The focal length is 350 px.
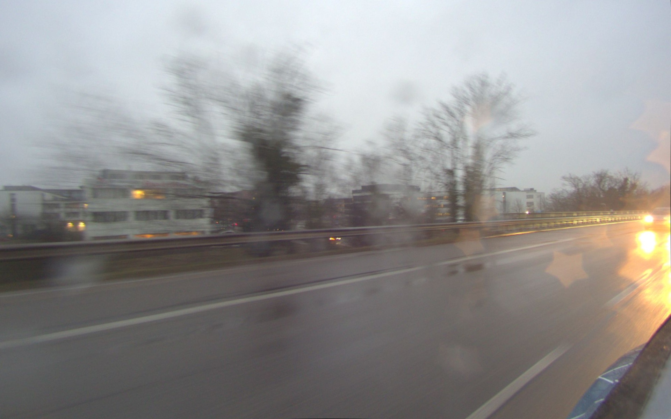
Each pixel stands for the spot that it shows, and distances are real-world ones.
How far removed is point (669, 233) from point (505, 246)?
1790 cm

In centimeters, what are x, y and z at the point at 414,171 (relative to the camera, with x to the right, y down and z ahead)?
(603, -235, 2506)

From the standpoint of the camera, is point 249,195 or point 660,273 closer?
point 660,273

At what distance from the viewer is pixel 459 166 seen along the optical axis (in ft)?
78.6

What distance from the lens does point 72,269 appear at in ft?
31.1

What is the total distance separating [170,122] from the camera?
15.1m

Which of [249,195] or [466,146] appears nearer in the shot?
[249,195]

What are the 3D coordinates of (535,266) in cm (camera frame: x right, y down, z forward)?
(509, 147, 863)

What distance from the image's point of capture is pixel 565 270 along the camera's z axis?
318 inches

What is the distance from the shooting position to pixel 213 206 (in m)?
18.0

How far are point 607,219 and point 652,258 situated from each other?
29.6 metres

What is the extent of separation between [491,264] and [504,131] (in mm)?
15781

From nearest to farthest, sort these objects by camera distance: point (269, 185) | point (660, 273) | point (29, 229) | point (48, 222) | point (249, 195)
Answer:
1. point (660, 273)
2. point (29, 229)
3. point (48, 222)
4. point (269, 185)
5. point (249, 195)

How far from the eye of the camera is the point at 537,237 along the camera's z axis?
16.6m

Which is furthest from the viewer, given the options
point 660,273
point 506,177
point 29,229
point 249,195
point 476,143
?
point 506,177

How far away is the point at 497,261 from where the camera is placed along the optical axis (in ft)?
31.2

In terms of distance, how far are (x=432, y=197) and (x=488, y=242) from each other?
879 centimetres

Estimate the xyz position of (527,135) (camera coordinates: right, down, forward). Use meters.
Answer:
(13.09, -4.51, 23.09)

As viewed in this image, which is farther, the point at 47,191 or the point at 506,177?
the point at 506,177

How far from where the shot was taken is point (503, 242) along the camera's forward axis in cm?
1419

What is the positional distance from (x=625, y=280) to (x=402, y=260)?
477 cm

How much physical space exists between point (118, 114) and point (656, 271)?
15.0 metres

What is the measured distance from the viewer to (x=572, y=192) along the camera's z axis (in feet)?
182
